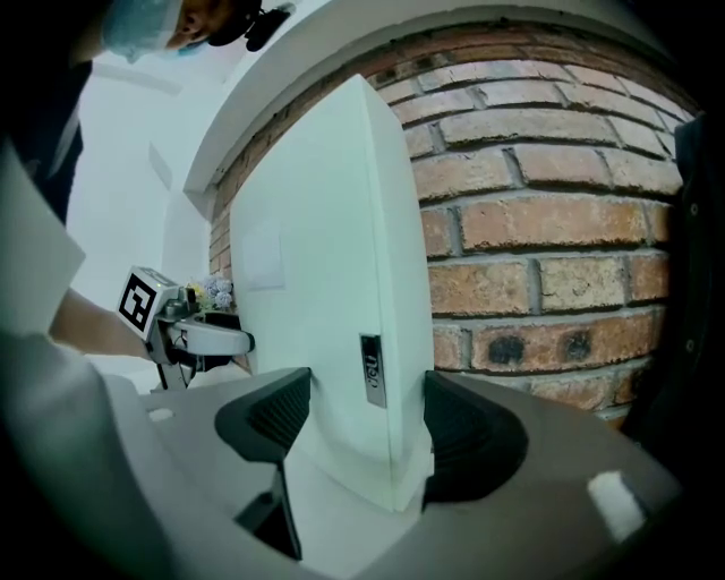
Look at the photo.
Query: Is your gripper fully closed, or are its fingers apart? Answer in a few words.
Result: Fingers apart, partly open
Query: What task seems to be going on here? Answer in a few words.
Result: Gripping and handling a white object
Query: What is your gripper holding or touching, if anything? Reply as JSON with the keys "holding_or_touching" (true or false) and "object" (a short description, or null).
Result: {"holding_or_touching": true, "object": "white flat-sided box-like object with a small metal label"}
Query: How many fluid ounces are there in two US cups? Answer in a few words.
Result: 16 fluid ounces
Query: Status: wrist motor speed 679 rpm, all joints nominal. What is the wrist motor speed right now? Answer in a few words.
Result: 679 rpm
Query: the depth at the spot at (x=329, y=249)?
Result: About 0.080 m
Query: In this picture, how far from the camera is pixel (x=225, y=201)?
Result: About 0.466 m
